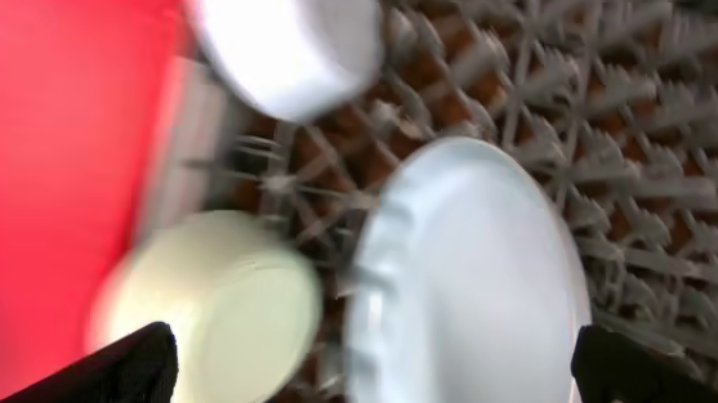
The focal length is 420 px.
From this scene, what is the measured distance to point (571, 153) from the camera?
321mm

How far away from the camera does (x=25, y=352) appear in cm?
30.9

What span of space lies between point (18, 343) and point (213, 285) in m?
0.212

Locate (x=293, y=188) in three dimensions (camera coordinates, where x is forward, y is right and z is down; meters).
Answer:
(0.310, -0.048, -0.010)

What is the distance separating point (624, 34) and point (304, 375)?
1.182ft

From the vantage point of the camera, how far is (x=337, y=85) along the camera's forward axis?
225 millimetres

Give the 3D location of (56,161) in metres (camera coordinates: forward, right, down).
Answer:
(0.309, -0.220, -0.029)

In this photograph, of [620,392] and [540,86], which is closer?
[620,392]

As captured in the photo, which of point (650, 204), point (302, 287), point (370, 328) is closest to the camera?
point (302, 287)

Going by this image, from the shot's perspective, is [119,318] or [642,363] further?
[119,318]

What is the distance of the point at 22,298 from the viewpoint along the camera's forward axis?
308mm

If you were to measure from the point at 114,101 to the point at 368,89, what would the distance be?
0.188 m

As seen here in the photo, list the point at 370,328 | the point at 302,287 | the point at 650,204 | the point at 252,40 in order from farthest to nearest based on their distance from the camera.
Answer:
the point at 650,204 > the point at 370,328 > the point at 302,287 > the point at 252,40

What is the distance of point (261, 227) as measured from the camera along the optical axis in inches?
10.04

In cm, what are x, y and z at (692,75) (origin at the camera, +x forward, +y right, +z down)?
(31.6, 26.5, -10.0)

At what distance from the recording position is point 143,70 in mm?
312

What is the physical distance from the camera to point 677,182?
318 millimetres

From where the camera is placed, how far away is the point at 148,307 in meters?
0.202

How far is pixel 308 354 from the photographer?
32.2 centimetres

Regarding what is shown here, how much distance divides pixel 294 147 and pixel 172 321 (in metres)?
0.153

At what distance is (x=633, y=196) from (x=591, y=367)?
293 millimetres

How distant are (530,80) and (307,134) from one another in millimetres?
178

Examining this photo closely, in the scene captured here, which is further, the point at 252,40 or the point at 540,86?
the point at 540,86
